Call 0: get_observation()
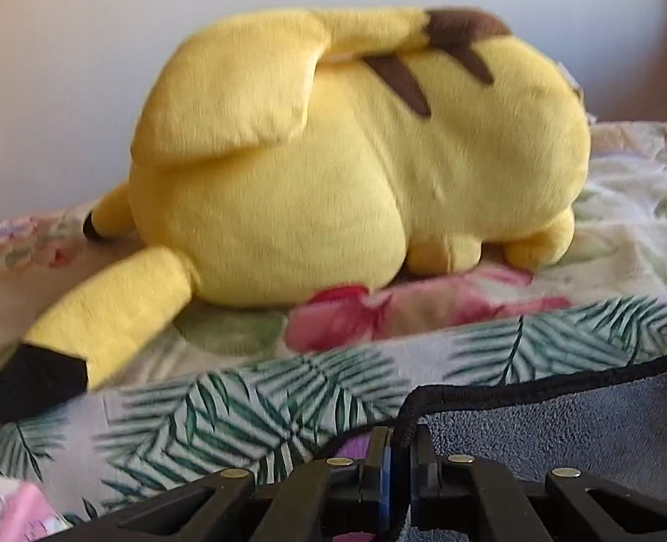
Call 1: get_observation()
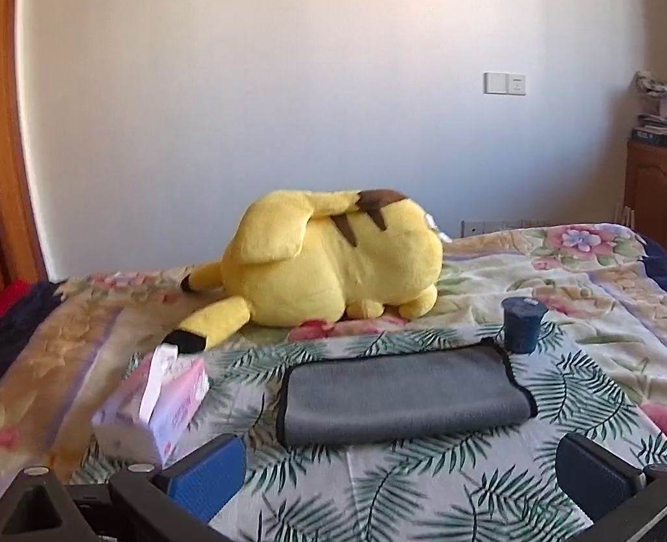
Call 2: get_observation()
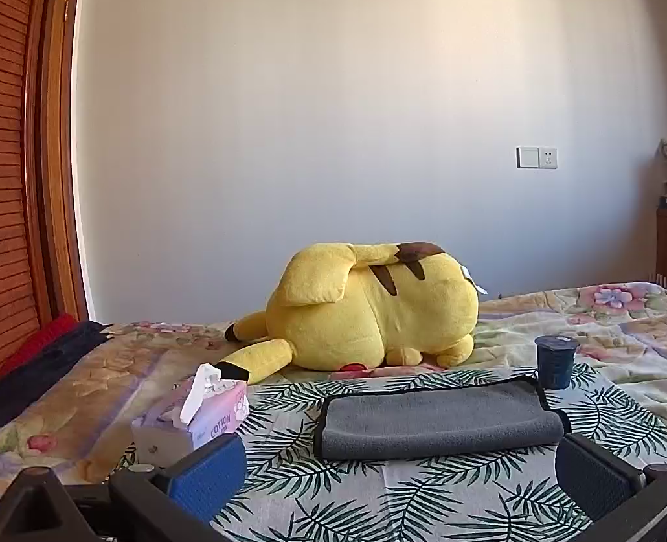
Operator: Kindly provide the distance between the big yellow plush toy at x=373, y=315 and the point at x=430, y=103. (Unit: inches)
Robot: 47.8 inches
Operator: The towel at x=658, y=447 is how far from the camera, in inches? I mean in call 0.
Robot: 6.8 inches
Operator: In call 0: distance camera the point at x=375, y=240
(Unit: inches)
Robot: 13.6 inches
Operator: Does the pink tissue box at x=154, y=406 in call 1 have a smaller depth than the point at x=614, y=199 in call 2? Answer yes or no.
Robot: Yes
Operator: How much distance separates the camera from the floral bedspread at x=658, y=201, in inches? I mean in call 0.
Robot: 18.9 inches
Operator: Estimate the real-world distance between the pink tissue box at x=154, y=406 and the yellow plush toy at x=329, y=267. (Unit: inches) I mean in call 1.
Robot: 15.7 inches
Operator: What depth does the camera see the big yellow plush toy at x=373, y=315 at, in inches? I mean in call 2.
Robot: 32.8 inches
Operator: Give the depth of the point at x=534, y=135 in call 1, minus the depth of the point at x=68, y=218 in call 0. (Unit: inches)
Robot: 45.2 inches
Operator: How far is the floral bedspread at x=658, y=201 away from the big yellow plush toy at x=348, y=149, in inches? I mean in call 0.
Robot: 15.9 inches
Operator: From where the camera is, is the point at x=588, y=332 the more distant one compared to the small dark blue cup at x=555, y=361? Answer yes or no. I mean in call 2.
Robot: Yes
